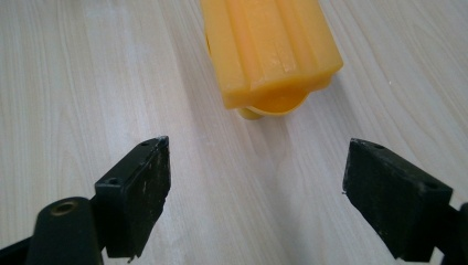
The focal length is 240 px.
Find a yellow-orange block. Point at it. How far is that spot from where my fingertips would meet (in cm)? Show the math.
Where the fingertips would meet: at (252, 146), depth ≈ 11.2 cm
Yellow-orange block: at (277, 60), depth ≈ 13.5 cm
Ahead = object depth − fingertip depth = 13.5 − 11.2 = 2.3 cm
Right of the fingertips ≈ 1.6 cm
Down from the fingertips ≈ -4.7 cm
Distance = √(ahead² + right² + down²) = √(2.3² + 1.6² + (-4.7)²) = 5.5 cm
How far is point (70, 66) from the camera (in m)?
0.24
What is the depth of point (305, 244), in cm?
18.5
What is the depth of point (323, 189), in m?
0.20
